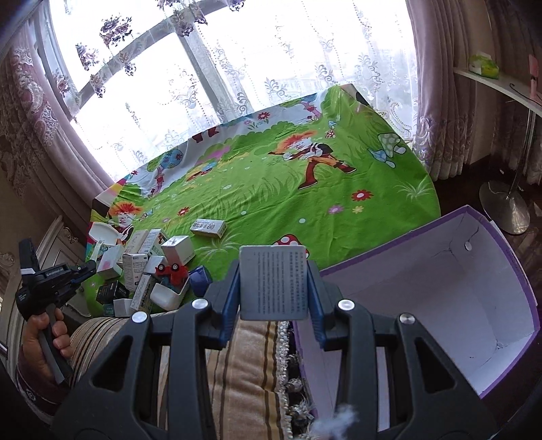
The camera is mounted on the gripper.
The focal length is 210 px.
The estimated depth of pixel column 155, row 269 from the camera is 30.0 centimeters.
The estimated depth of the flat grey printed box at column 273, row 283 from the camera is 10.0 centimeters.
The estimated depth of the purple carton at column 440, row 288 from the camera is 24.8 centimeters.
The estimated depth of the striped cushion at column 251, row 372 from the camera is 14.5 centimeters.
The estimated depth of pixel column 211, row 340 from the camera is 6.4 centimeters.
